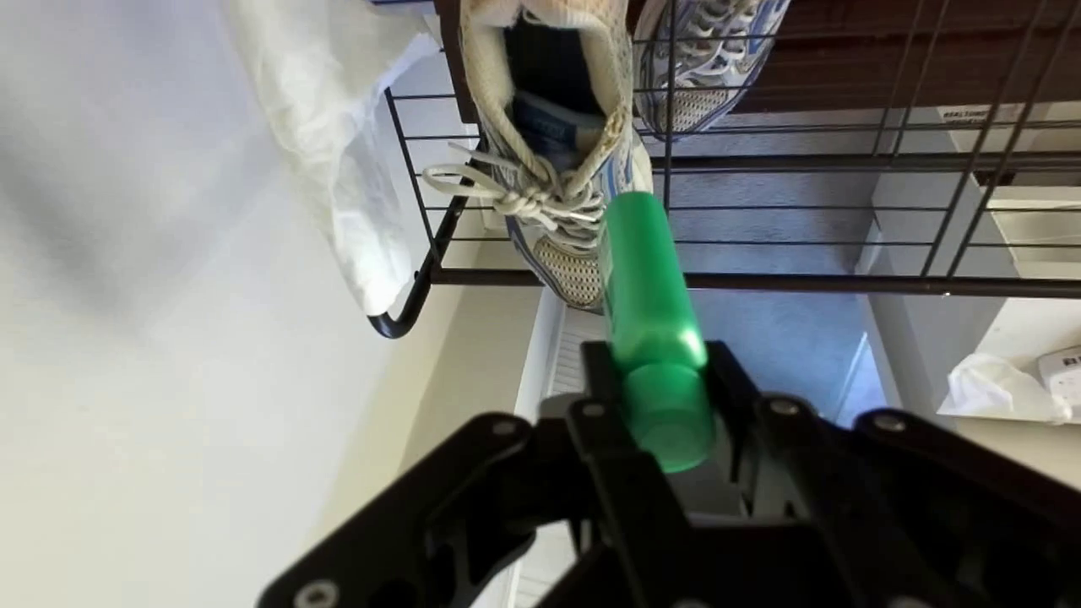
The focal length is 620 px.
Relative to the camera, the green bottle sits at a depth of 0.17 m.
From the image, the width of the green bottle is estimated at 0.02 m.
